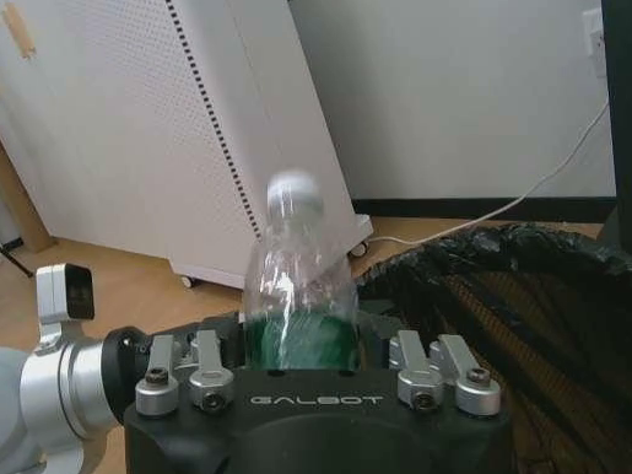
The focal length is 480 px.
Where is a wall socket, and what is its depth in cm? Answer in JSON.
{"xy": [592, 17], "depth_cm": 86.4}
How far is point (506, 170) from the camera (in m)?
1.12
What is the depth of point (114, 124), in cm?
136.2
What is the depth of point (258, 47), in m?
1.00
